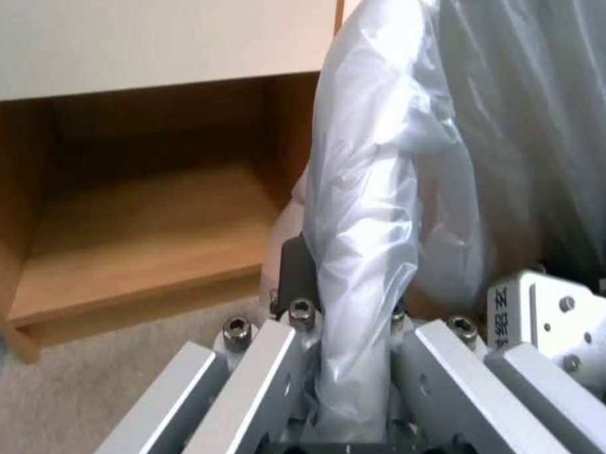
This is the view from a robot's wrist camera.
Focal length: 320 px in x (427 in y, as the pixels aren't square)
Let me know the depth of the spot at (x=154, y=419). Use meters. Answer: 0.070 meters.
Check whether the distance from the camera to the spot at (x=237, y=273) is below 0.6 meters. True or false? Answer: True.
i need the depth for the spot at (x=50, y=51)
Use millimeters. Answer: 222 millimeters.
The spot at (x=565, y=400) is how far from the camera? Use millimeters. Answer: 70 millimeters.
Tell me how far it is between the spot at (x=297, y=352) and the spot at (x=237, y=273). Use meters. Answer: 0.380 meters.
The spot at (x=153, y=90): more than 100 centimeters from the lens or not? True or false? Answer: False.
